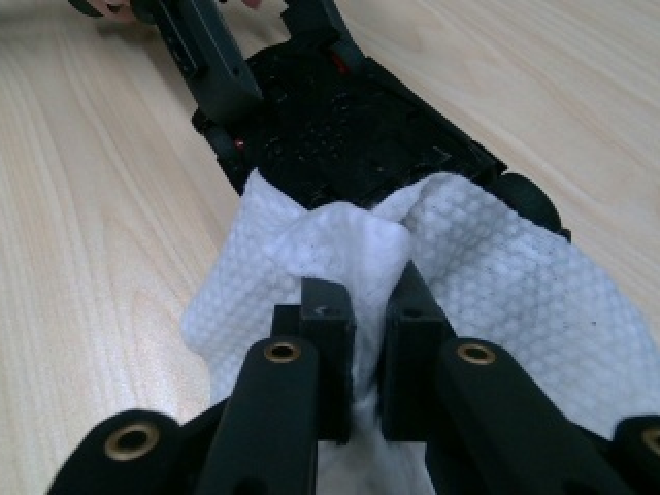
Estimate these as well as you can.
The distance between the camera and the white wipe at x=491, y=279 comes out to 101 mm.
From the look of it, the spot at x=444, y=432 is 70 mm from the camera.
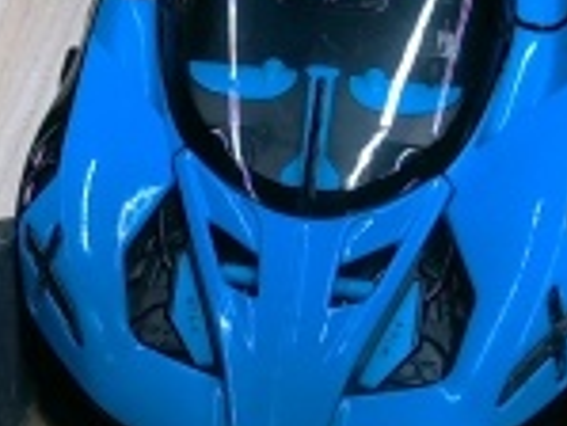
The distance between the camera and the blue toy car at x=317, y=146 comes out to 85 mm.
From the look of it, the spot at x=412, y=55 is 89 mm from the camera.
